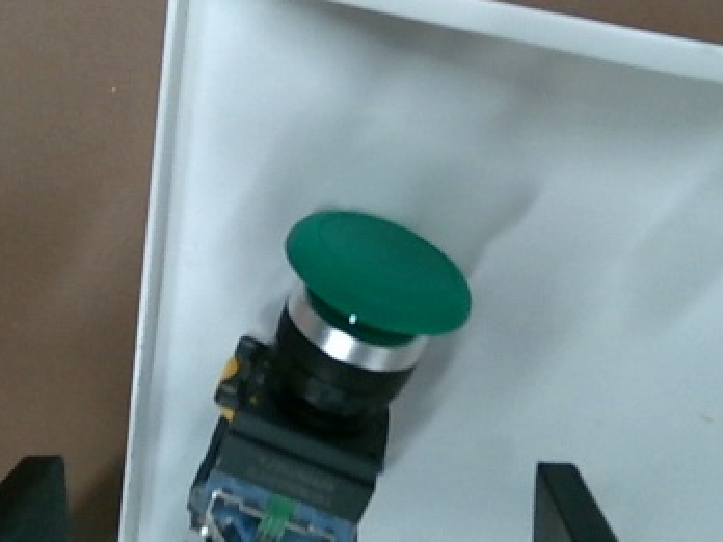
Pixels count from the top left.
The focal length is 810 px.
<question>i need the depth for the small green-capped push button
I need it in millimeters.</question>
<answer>184 mm</answer>
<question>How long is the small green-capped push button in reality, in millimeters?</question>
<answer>45 mm</answer>
